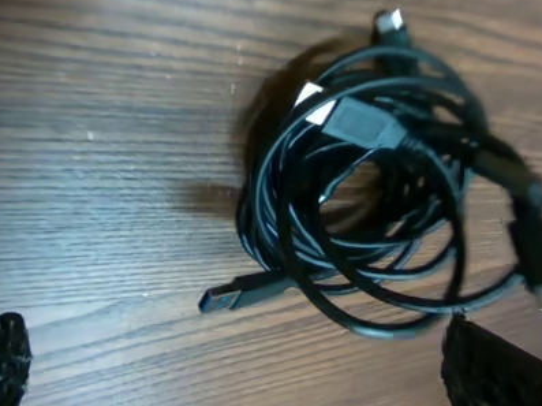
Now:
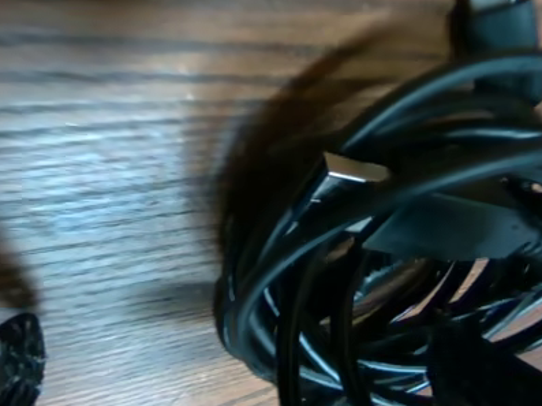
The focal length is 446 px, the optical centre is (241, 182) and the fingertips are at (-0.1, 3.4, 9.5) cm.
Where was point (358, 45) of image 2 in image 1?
[325, 46]
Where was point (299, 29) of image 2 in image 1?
[296, 34]
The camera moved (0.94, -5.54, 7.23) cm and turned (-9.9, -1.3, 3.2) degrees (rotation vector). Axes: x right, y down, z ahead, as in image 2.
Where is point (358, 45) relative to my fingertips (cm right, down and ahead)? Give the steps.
Match in image 1: (325, 46)
Lens distortion: small
With the camera's turn undone = (325, 46) rotated by (9.9, 1.3, -3.2) degrees = (332, -50)
Shift in y = -50 - 45 = -95 px
Pixels from centre = -50 - 182 = -232 px
Depth = (focal length * move down - pixels from centre * move ahead) / shift = (446 * (-5.54) - (-232) * 7.23) / (-95) = (-2470.84 - (-1677.36)) / (-95) = -793.48 / (-95) = 8.4 cm
Right of the camera = (x - centre x) * depth / focal length = (358 - 241) * 8.4 / 446 = 2.2 cm
Down from the camera = (y - centre y) * depth / focal length = (45 - 182) * 8.4 / 446 = -2.6 cm
Offset = (right, down, depth) - fingertips = (2.2, -2.6, 8.4) - (-0.1, 3.4, 9.5) = (2.3, -6.0, -1.1) cm
Between the fingers? no
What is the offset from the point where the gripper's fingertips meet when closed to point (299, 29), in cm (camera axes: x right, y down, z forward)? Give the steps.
Match in image 1: (296, 34)
Lens distortion: small
With the camera's turn undone = (296, 34) rotated by (9.9, 1.3, -3.2) degrees = (300, -62)
Shift in y = -62 - 29 = -91 px
Pixels from centre = -62 - 182 = -244 px
Depth = (focal length * move down - pixels from centre * move ahead) / shift = (446 * (-5.54) - (-244) * 7.23) / (-91) = (-2470.84 - (-1764.12)) / (-91) = -706.72 / (-91) = 7.8 cm
Right of the camera = (x - centre x) * depth / focal length = (299 - 241) * 7.8 / 446 = 1.0 cm
Down from the camera = (y - centre y) * depth / focal length = (29 - 182) * 7.8 / 446 = -2.7 cm
Offset = (right, down, depth) - fingertips = (1.0, -2.7, 7.8) - (-0.1, 3.4, 9.5) = (1.1, -6.1, -1.7) cm
Between the fingers? no
